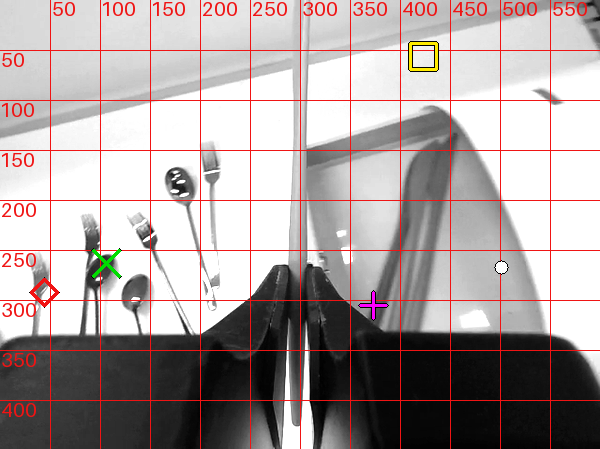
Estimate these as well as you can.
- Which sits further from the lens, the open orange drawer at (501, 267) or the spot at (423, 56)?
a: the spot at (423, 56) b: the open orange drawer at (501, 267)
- a
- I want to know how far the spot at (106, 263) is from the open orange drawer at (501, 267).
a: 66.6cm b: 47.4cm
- b
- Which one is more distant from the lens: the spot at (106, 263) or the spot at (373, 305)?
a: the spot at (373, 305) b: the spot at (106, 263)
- b
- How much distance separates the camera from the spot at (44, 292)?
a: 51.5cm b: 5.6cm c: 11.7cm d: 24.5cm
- a
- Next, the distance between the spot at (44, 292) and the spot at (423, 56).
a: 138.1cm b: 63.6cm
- b
